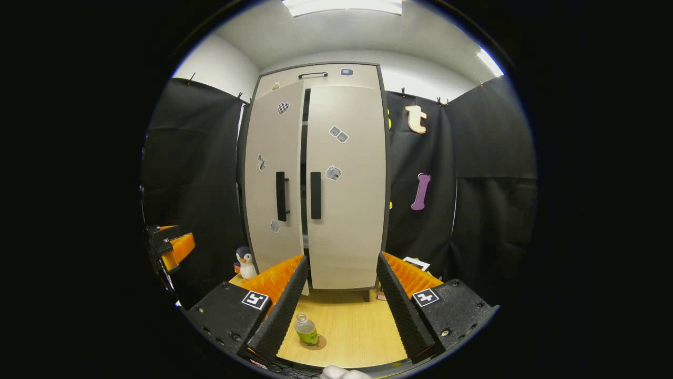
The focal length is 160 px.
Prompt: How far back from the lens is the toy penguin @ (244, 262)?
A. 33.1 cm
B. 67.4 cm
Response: B.

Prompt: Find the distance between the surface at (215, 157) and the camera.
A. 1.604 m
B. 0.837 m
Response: B.

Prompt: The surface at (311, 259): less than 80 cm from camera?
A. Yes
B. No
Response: A.

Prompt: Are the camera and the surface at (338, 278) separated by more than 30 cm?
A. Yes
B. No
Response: A.

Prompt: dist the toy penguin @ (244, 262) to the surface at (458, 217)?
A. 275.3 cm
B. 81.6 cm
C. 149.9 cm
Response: C.

